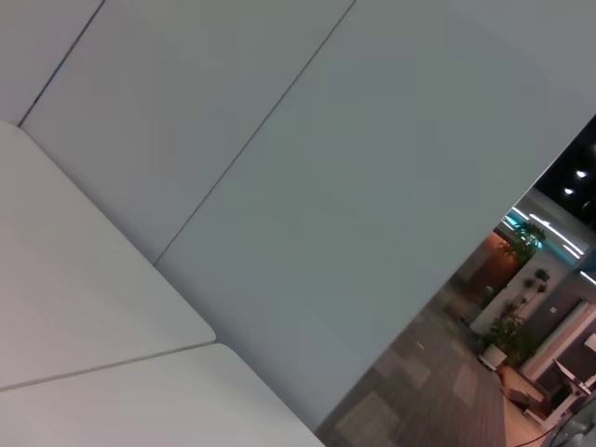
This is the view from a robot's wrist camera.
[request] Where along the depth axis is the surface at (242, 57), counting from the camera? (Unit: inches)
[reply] 35.4
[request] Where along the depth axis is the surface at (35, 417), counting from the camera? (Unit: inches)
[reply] 19.6
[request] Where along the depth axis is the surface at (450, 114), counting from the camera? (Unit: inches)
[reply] 31.0
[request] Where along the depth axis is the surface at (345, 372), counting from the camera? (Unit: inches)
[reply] 32.9
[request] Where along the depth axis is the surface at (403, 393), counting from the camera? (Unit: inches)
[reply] 133.8
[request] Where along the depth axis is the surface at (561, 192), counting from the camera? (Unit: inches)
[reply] 236.9
